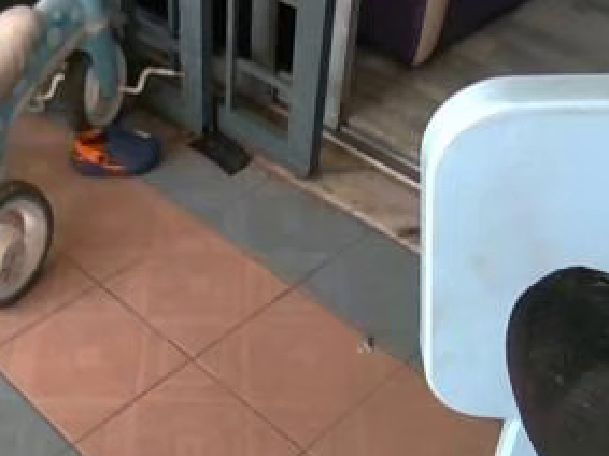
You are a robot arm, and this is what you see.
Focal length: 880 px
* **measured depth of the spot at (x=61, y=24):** 1.222 meters.
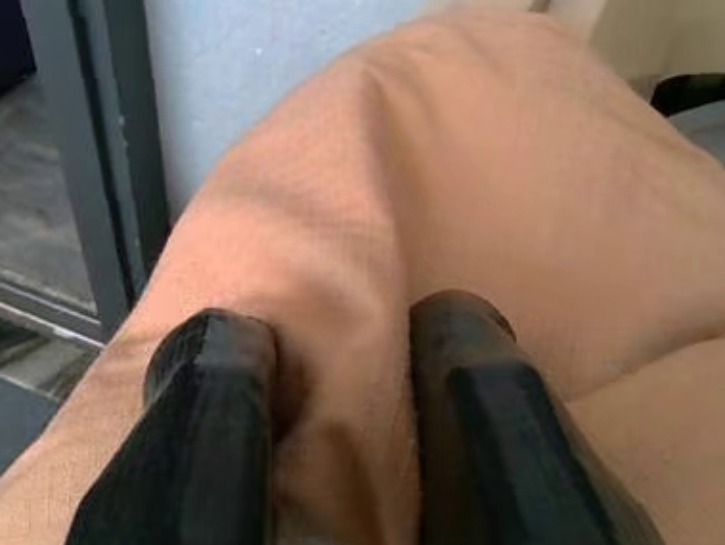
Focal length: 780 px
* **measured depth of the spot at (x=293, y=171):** 0.113 meters.
